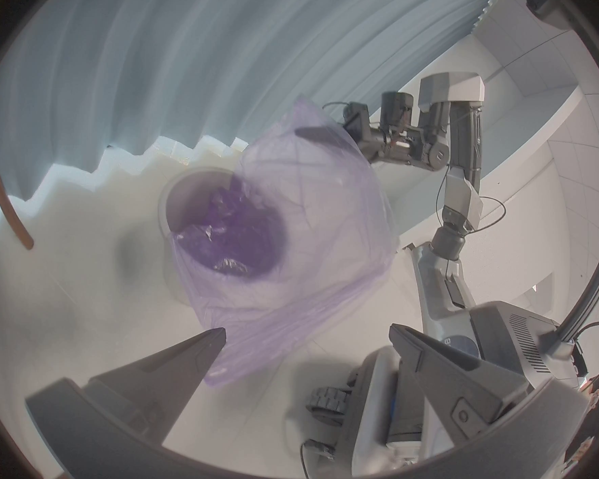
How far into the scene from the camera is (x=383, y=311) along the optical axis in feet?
2.838

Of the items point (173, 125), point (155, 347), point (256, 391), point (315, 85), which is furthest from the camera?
point (315, 85)

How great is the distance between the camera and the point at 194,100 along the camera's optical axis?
0.430m

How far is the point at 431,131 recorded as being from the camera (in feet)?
0.735

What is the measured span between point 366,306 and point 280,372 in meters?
0.564

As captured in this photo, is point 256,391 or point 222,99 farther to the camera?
point 222,99

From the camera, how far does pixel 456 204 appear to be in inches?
12.76

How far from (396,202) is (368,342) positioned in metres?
1.934

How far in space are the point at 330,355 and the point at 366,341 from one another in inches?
9.63

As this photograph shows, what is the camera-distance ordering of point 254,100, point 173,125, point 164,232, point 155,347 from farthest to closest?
point 254,100 > point 173,125 > point 155,347 > point 164,232

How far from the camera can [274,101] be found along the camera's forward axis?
69.6 centimetres

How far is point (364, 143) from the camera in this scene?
0.734 feet

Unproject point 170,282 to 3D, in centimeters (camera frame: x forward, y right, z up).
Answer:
(33.9, -29.3, -9.6)

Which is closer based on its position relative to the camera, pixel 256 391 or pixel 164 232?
pixel 164 232

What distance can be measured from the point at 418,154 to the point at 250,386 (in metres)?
0.571

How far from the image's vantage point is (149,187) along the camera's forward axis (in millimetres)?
416

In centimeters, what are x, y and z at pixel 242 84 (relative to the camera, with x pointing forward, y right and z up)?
(51.5, -21.8, 58.4)

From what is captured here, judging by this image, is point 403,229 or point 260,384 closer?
point 260,384

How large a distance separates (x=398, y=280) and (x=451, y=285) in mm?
1096

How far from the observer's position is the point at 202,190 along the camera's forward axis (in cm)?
30.6

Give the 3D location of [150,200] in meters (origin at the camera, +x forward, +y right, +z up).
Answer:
(0.402, -0.419, 0.111)

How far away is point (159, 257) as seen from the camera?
0.357 metres

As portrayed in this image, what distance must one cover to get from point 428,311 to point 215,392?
0.447m
